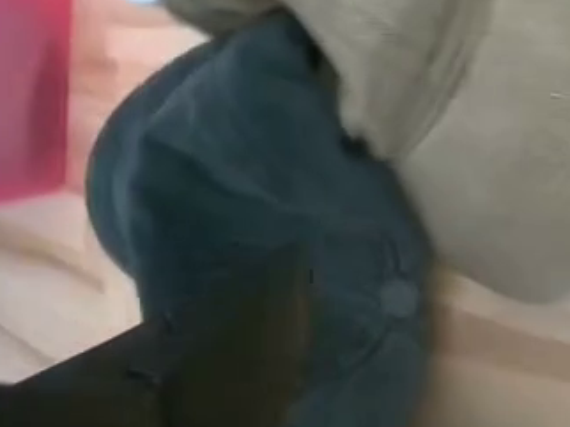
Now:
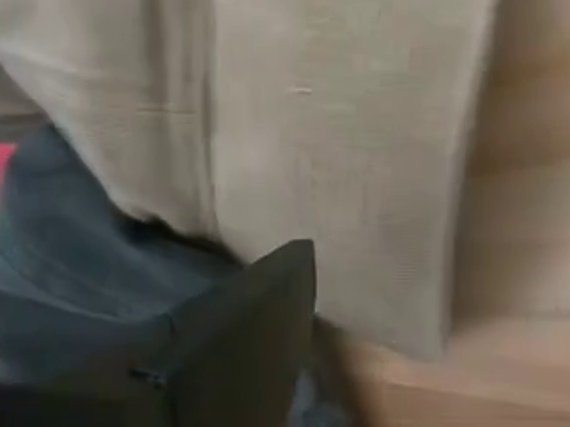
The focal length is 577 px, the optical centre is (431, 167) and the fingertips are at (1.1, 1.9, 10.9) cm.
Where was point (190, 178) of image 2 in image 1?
[418, 118]
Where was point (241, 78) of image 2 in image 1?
[500, 67]
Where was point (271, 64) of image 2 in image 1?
[534, 68]
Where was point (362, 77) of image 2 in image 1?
out of view
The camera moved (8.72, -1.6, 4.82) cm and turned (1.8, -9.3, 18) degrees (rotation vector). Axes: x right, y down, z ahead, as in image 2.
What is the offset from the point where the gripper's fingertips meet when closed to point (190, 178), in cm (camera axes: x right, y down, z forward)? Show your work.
In image 1: (418, 118)
Lens distortion: small
Corrected for the turn = (418, 118) rotated by (-1.8, 9.3, -18) degrees = (499, 127)
Shift in x = 499 - 190 = 309 px
Pixels from centre = 499 - 431 = 68 px
Depth = (focal length · move right - pixels from centre · move ahead) / shift = (577 · 8.72 - 68 · 4.82) / 309 = (5031.44 - 327.76) / 309 = 4703.68 / 309 = 15.2 cm
Right of the camera = (x - centre x) · depth / focal length = (190 - 431) · 15.2 / 577 = -6.3 cm
Down from the camera = (y - centre y) · depth / focal length = (178 - 167) · 15.2 / 577 = 0.3 cm
From the fingertips = (right, down, depth) - fingertips = (-6.3, 0.3, 15.2) - (1.1, 1.9, 10.9) = (-7.4, -1.6, 4.3) cm
Would the fingertips close on that exact spot? no
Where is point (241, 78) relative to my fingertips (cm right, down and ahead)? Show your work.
In image 1: (500, 67)
Lens distortion: small
Corrected for the turn = (500, 67) rotated by (-1.8, 9.3, -18) degrees = (563, 51)
Shift in x = 563 - 241 = 322 px
Pixels from centre = 563 - 431 = 132 px
Depth = (focal length · move right - pixels from centre · move ahead) / shift = (577 · 8.72 - 132 · 4.82) / 322 = (5031.44 - 636.24) / 322 = 4395.2 / 322 = 13.6 cm
Right of the camera = (x - centre x) · depth / focal length = (241 - 431) · 13.6 / 577 = -4.5 cm
Down from the camera = (y - centre y) · depth / focal length = (78 - 167) · 13.6 / 577 = -2.1 cm
From the fingertips = (right, down, depth) - fingertips = (-4.5, -2.1, 13.6) - (1.1, 1.9, 10.9) = (-5.6, -4.0, 2.7) cm
Would the fingertips close on that exact spot? no
